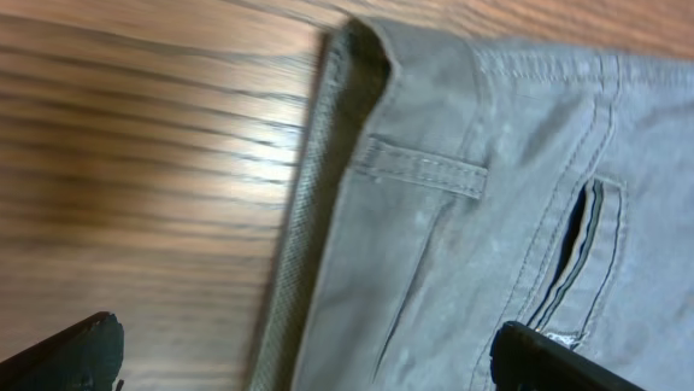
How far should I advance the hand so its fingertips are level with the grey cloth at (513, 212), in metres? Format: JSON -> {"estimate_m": 0.080}
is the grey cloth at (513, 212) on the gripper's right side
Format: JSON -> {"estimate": true}
